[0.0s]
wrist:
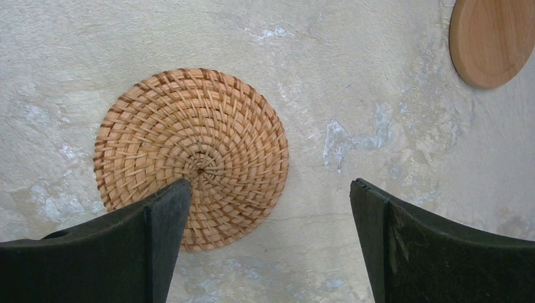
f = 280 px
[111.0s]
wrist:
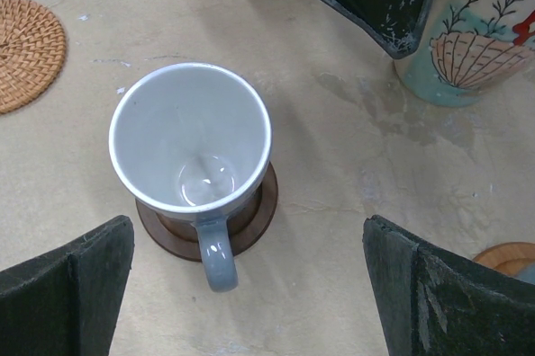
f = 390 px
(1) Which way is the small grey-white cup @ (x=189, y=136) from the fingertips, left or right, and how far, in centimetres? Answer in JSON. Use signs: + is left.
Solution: {"left_cm": 3.4}
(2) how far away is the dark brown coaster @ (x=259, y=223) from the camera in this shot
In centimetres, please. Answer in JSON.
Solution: {"answer_cm": 24.3}
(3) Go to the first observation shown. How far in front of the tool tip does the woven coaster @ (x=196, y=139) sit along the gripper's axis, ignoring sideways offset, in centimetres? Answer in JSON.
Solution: {"answer_cm": 2.0}
